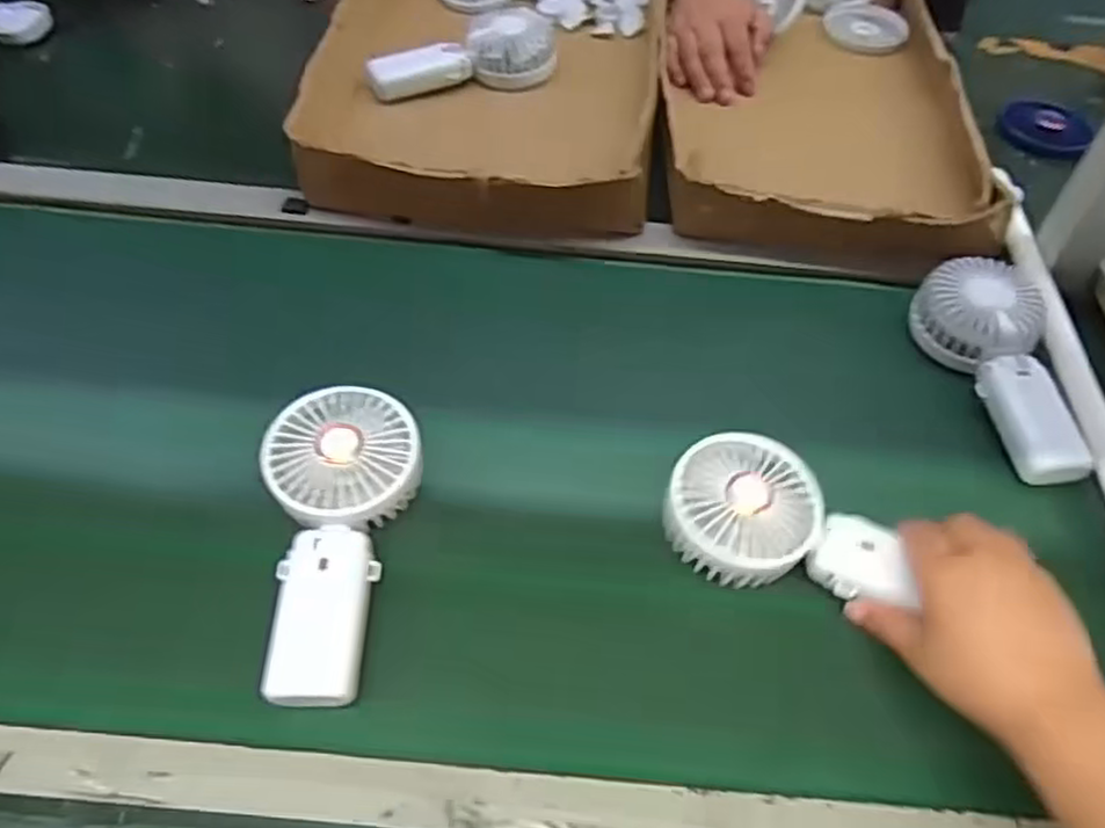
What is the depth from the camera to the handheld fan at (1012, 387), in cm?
57.5
